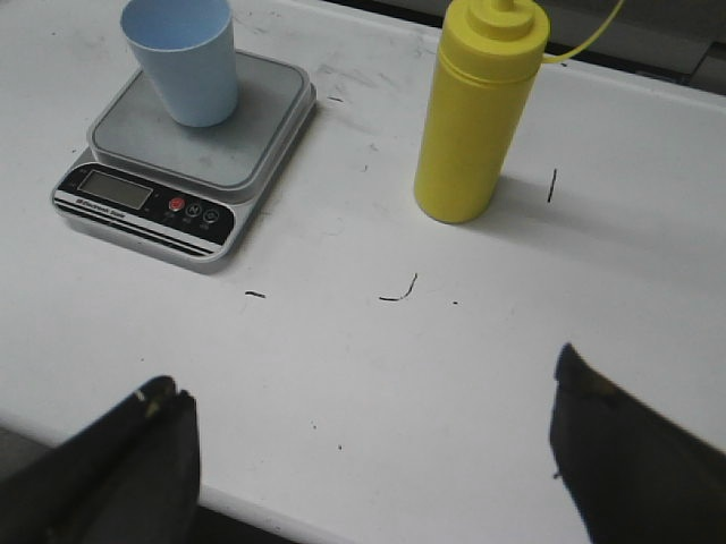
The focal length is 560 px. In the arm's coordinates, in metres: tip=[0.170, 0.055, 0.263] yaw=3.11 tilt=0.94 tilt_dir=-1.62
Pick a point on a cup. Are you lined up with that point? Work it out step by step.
Cup: pixel (179, 39)
Spot straight below the gripper: below the picture
Error right in the picture ≈ -0.135 m
Error up in the picture ≈ 0.335 m
Picture right, in the arm's axes = (cos(yaw), sin(yaw)) = (cos(3.11), sin(3.11)) = (-1.000, 0.032)
Picture up, in the arm's axes = (-sin(yaw), cos(yaw)) = (-0.032, -1.000)
Move = error right · picture right + error up · picture up = -0.135 · (-1.000, 0.032) + 0.335 · (-0.032, -1.000) = (0.124, -0.339) m
Target = tip + move = (0.170, 0.055) + (0.124, -0.339) = (0.294, -0.284) m
Length of the move = √(0.124² + (-0.339)²) = 0.361 m
Lined up (within 0.02 m)? 0.361 ≥ 0.02, so no
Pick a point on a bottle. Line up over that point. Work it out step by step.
Bottle: pixel (492, 42)
Spot straight below the gripper: below the picture
Error right in the picture ≈ 0.075 m
Error up in the picture ≈ 0.237 m
Picture right, in the arm's axes = (cos(yaw), sin(yaw)) = (cos(3.11), sin(3.11)) = (-1.000, 0.032)
Picture up, in the arm's axes = (-sin(yaw), cos(yaw)) = (-0.032, -1.000)
Move = error right · picture right + error up · picture up = 0.075 · (-1.000, 0.032) + 0.237 · (-0.032, -1.000) = (-0.083, -0.235) m
Target = tip + move = (0.170, 0.055) + (-0.083, -0.235) = (0.087, -0.180) m
Length of the move = √((-0.083)² + (-0.235)²) = 0.249 m
Lined up before moving (within 0.02 m)? 0.249 ≥ 0.02, so no
